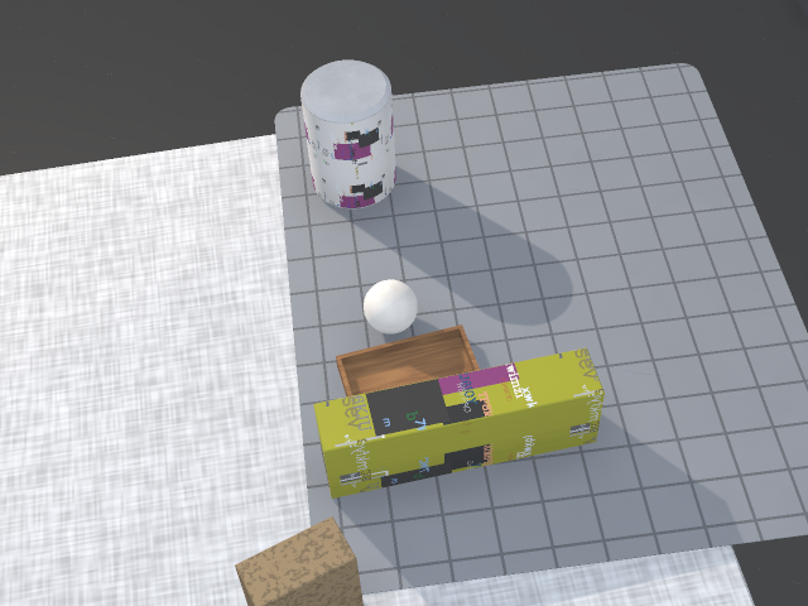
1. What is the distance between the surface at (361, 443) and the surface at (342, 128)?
Around 27.6 cm
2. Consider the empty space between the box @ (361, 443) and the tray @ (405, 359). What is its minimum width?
Around 2.4 cm
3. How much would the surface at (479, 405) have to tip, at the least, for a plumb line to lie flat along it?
Around 90 degrees
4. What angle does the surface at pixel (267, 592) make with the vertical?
Around 89 degrees
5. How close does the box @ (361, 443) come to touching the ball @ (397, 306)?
Around 8.3 cm
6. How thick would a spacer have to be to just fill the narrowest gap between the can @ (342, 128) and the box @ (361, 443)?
Around 22.9 cm
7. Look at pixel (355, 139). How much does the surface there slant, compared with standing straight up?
Around 0 degrees
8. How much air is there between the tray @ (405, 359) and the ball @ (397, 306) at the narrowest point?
Around 0.7 cm
